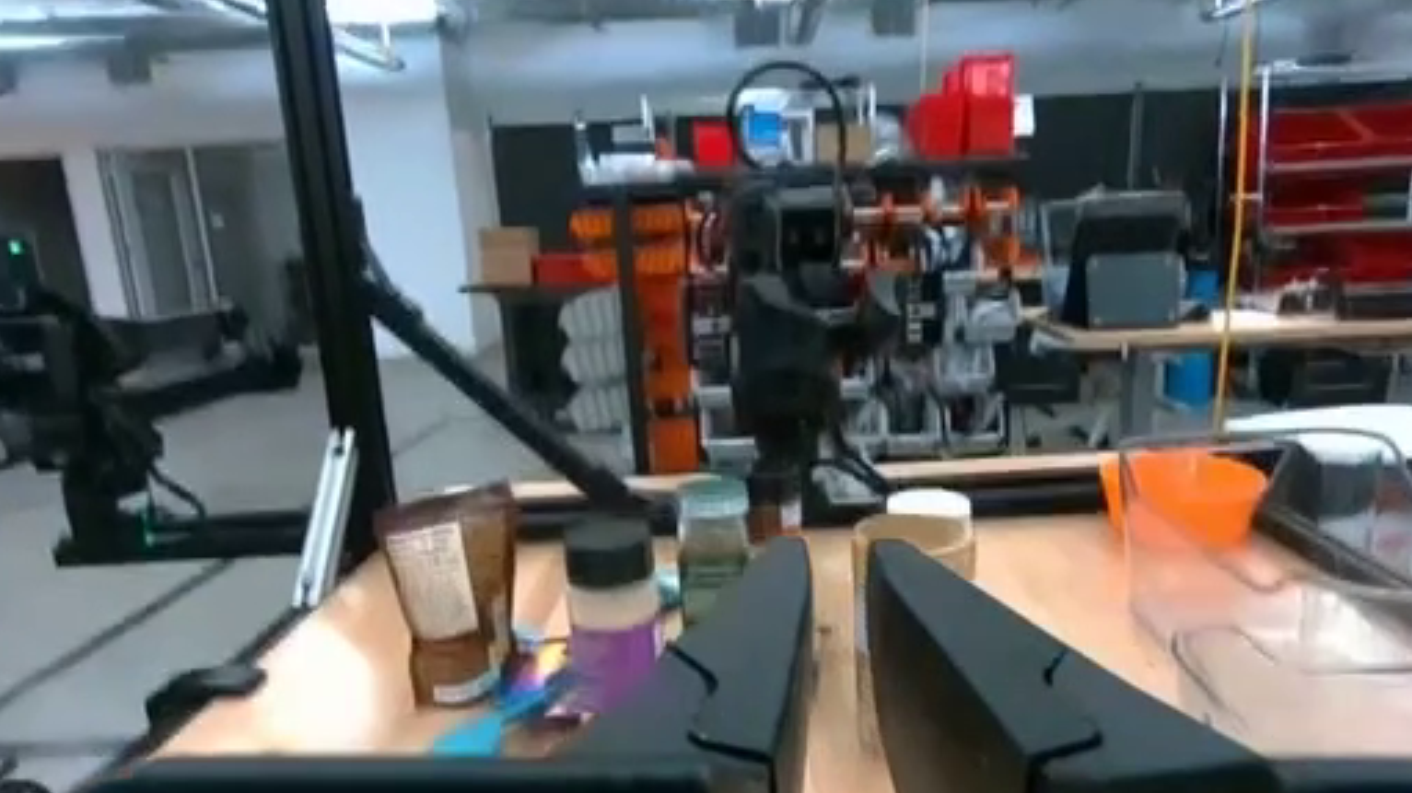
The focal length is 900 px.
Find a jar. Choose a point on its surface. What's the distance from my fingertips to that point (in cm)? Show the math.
Where the fingertips would meet: at (833, 574), depth ≈ 10.9 cm
Jar: at (612, 584), depth ≈ 43.0 cm
Ahead = object depth − fingertip depth = 43.0 − 10.9 = 32.1 cm
Right of the fingertips ≈ -7.5 cm
Down from the fingertips ≈ 5.9 cm
Straight-line distance = √(ahead² + right² + down²) = √(32.1² + (-7.5)² + 5.9²) = 33.5 cm
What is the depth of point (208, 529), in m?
0.776
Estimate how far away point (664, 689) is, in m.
0.068
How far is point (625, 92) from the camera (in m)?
4.624
